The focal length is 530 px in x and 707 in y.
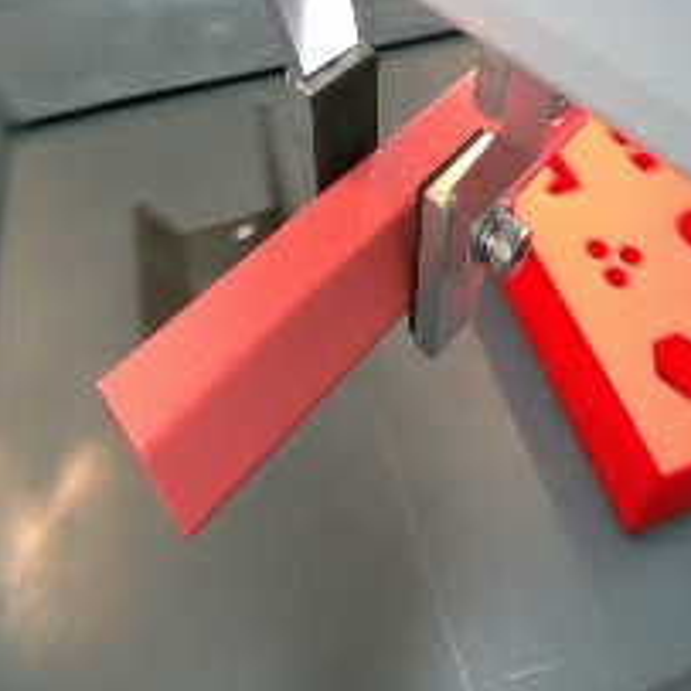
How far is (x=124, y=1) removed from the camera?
51.9 cm

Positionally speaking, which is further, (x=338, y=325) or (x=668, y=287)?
(x=668, y=287)

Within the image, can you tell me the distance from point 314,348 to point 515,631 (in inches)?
7.80

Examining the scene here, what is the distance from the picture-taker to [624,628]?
0.262 metres

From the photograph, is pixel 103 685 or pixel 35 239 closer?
pixel 103 685

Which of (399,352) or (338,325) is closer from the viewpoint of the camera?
(338,325)

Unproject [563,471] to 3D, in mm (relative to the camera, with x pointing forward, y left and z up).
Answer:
(309, -130, -56)

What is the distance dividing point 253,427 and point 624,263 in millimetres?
285

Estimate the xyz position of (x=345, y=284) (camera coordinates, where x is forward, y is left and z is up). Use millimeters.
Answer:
(130, 0, 11)

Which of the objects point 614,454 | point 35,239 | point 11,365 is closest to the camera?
point 614,454

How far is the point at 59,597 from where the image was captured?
283mm

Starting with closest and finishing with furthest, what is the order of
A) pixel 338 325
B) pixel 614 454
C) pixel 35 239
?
pixel 338 325
pixel 614 454
pixel 35 239

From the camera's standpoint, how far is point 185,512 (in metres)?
0.114

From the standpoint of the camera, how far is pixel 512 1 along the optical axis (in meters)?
0.069

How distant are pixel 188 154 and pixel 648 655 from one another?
443mm

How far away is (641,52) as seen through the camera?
6.0 cm

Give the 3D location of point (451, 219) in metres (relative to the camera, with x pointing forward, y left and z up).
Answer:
(0.121, -0.024, 0.021)

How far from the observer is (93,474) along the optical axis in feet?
1.052

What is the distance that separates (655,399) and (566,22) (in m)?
0.253

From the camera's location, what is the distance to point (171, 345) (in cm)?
11.8

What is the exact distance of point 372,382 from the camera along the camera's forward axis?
0.348 meters

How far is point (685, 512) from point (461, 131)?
0.245 meters

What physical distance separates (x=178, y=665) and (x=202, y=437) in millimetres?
191
